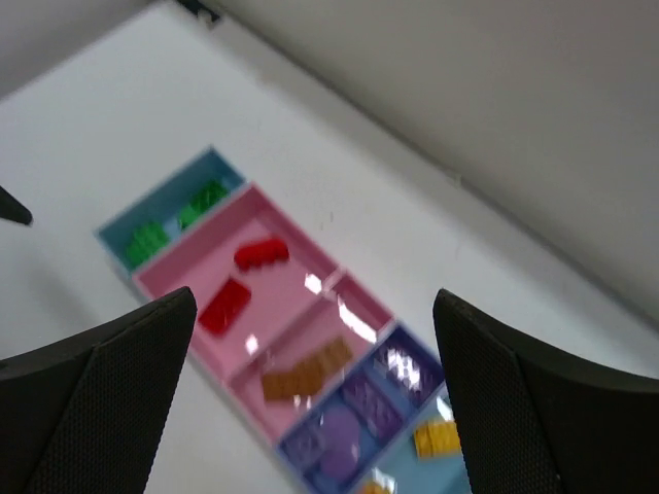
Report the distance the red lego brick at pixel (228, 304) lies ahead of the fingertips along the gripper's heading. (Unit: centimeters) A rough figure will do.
16 centimeters
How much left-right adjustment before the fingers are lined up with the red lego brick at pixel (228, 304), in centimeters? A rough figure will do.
left 11 centimeters
